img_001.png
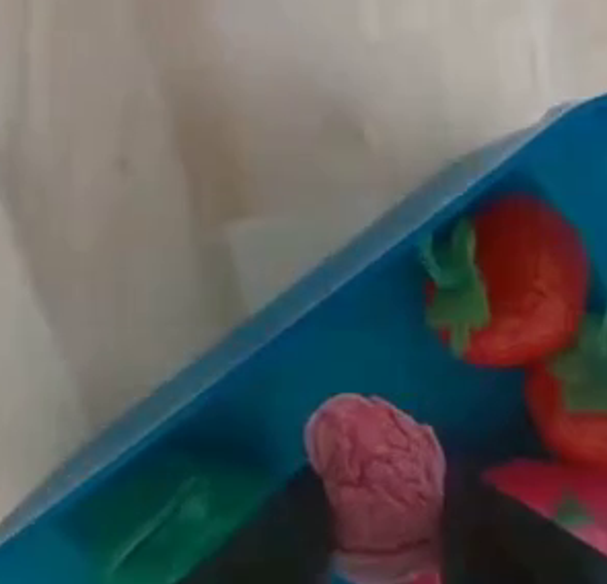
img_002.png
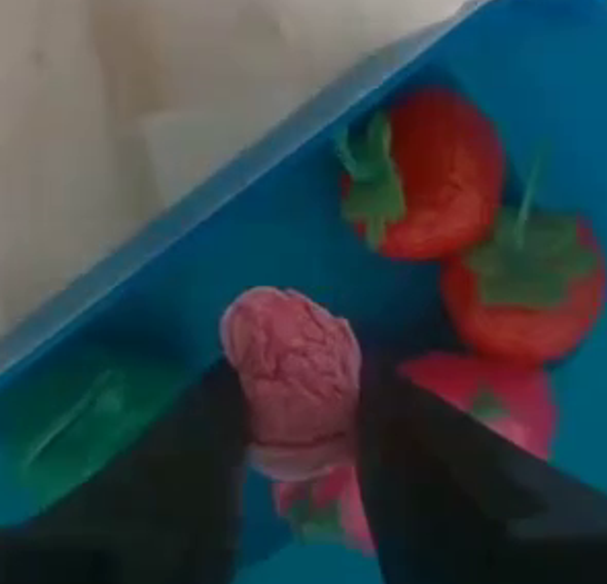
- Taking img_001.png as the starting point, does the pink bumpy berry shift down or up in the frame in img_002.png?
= up
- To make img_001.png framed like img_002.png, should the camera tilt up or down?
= down
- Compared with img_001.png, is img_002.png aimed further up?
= no
